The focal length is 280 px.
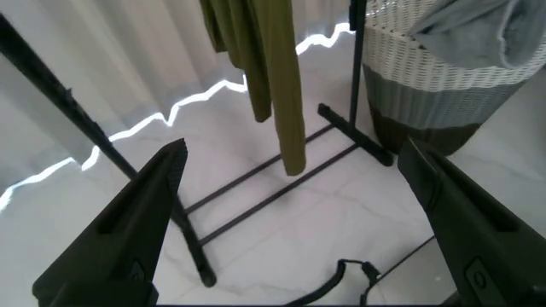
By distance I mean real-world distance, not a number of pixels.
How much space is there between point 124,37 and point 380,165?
3.601ft

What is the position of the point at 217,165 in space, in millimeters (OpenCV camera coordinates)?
(-215, 39, 1122)

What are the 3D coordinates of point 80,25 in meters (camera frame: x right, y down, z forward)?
(-0.689, -0.476, 0.988)

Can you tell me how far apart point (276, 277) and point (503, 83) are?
2.696 ft

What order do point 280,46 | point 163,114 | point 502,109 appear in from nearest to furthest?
point 280,46 → point 502,109 → point 163,114

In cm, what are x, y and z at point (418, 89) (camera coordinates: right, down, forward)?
(40.8, -18.4, 76.3)

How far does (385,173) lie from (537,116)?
627mm

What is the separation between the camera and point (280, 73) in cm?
45.4

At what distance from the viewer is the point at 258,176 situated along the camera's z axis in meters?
1.055

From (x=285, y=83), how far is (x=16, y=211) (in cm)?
129.7

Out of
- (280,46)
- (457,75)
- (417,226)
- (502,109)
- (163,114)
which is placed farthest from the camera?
(163,114)

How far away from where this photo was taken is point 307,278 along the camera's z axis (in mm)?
800

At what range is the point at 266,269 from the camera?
2.736 ft

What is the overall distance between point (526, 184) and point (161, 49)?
1.431m

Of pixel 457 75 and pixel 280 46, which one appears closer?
pixel 280 46

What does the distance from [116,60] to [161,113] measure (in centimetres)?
30.6

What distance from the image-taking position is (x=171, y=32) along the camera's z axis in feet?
3.819

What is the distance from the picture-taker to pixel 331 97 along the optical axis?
1.275 metres

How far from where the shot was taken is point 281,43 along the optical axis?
0.421 m

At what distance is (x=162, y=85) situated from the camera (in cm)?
128.3

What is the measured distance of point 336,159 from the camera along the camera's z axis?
1.043 m

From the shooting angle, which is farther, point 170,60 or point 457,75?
point 170,60

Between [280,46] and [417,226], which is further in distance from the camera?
[417,226]
